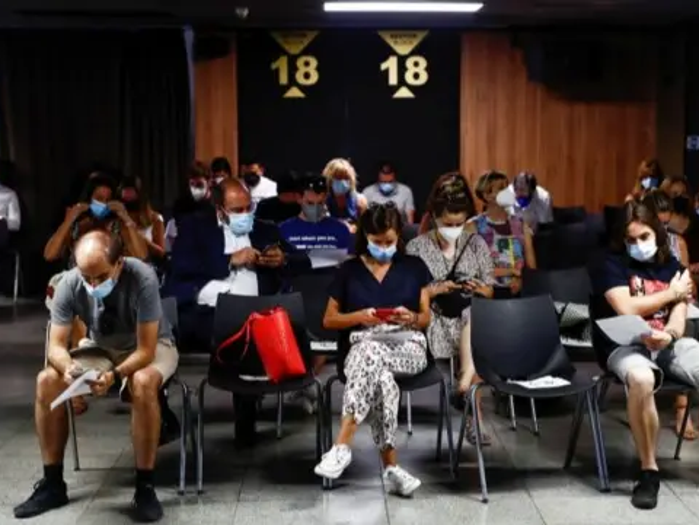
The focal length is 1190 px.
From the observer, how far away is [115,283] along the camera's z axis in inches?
200

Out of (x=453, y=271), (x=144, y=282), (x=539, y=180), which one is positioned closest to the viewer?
(x=144, y=282)

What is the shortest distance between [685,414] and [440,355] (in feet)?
4.10

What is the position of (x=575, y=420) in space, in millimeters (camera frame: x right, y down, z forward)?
(1071, 748, 5580)

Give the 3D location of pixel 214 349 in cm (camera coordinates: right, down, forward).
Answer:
(-64, 41, 563)

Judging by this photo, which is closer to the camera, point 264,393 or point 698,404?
point 264,393

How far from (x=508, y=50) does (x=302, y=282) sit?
635 centimetres

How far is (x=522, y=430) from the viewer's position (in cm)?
635

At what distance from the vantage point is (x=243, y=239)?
6.22 meters

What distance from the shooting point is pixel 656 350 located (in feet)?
17.9

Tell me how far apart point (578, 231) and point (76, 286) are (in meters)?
5.46

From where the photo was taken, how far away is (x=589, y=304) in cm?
603

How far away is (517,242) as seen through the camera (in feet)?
22.2

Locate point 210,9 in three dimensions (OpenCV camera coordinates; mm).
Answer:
(-1190, -2164, 10203)

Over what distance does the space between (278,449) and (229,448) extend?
26 centimetres

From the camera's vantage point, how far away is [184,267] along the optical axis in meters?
6.22

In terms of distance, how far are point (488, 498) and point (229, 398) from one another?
2.43 metres

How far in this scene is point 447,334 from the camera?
5983 millimetres

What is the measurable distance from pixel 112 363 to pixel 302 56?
24.5 feet

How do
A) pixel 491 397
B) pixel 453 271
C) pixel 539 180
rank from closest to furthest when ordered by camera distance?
pixel 453 271
pixel 491 397
pixel 539 180

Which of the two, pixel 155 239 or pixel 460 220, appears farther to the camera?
pixel 155 239

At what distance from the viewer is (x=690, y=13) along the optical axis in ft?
34.8
